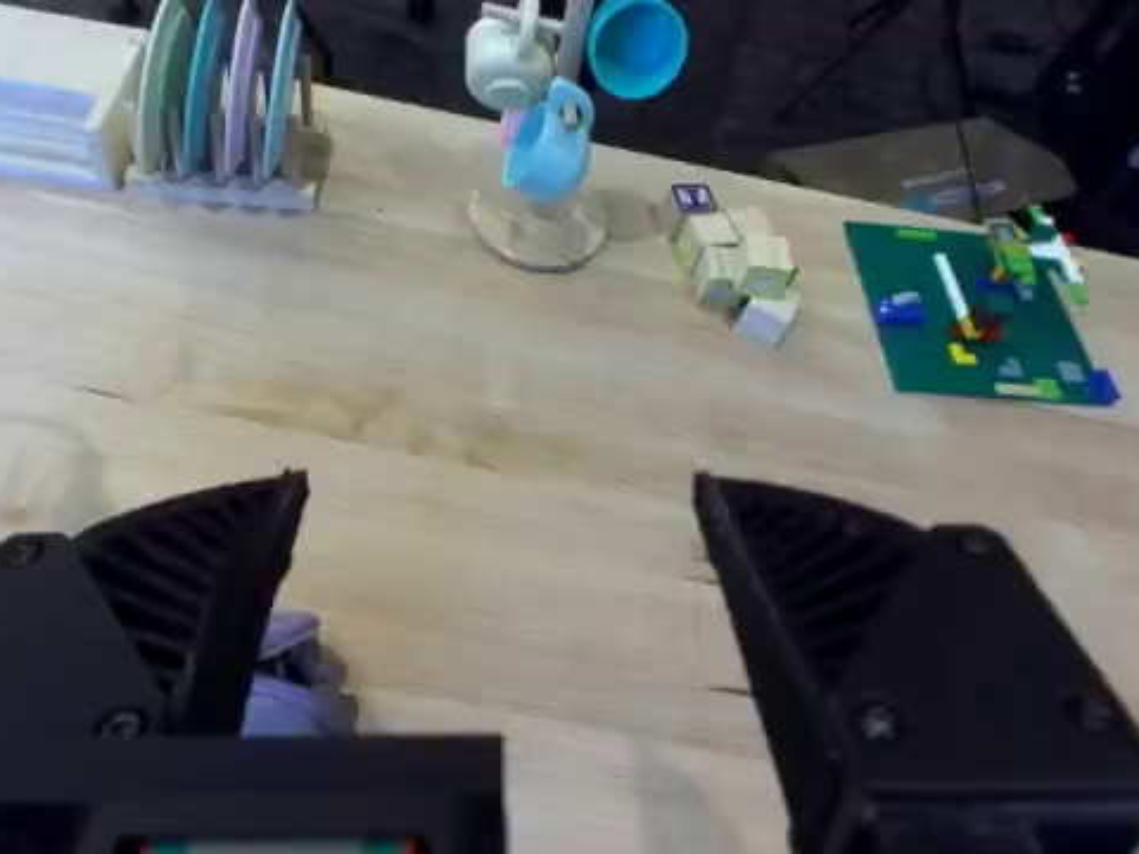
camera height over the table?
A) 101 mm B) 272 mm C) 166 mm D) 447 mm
D
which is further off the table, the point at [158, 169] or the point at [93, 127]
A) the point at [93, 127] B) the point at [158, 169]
A
